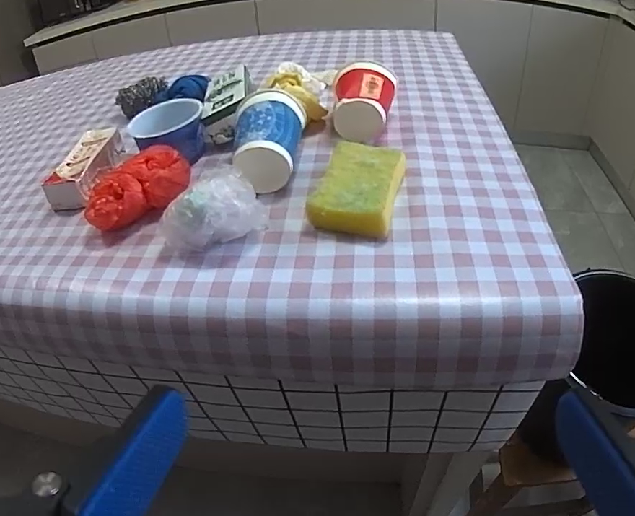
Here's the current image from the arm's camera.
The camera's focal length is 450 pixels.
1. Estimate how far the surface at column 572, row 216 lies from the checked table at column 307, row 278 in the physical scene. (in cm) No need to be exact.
172 cm.
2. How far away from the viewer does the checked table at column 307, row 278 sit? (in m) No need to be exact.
0.31 m.
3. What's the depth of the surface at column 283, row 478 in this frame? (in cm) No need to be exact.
103 cm.
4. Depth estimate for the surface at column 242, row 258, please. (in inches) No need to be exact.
13 in.
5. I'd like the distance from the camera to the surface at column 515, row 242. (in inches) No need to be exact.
13 in.
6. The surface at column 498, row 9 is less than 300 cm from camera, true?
Yes.
